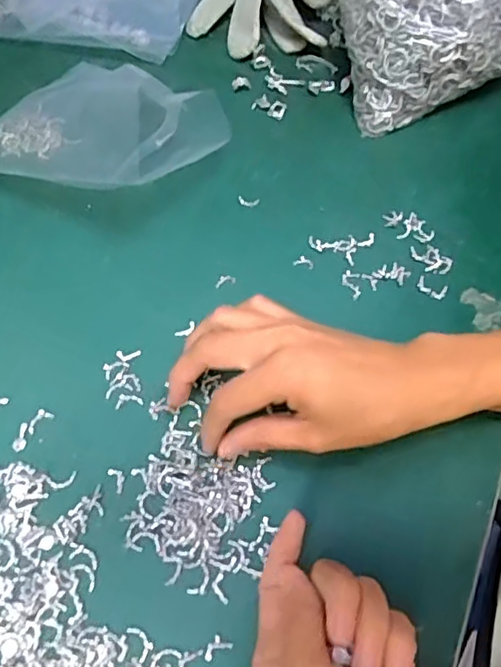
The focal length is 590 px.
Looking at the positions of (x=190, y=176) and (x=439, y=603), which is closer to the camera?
(x=439, y=603)

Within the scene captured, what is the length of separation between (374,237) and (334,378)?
6.65 inches

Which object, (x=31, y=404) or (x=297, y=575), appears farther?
(x=31, y=404)

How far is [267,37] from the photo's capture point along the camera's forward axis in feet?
1.716

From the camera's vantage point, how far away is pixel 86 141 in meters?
0.445

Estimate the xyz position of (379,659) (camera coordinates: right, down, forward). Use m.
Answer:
(0.052, 0.130, 0.244)

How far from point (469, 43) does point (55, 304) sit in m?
0.354

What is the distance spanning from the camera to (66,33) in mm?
504

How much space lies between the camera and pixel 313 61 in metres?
0.501

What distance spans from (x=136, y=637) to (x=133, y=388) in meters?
0.128

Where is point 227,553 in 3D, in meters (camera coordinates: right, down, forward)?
(-0.011, 0.112, 0.312)

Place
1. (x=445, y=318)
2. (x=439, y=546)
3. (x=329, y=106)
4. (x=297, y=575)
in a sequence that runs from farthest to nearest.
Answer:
(x=329, y=106) > (x=445, y=318) > (x=439, y=546) > (x=297, y=575)

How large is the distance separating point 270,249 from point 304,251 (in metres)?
0.024

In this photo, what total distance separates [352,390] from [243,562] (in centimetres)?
10.9

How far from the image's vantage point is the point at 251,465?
1.094 ft

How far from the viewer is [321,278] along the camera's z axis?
1.299ft

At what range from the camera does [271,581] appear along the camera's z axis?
289mm

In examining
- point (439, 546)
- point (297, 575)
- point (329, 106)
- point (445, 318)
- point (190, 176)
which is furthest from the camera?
point (329, 106)

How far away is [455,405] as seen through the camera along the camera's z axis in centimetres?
29.3

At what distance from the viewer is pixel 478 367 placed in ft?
0.977

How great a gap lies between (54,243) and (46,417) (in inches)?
4.95

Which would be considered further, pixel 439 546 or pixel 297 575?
pixel 439 546

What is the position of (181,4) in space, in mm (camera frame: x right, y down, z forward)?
(-62, -293, 502)
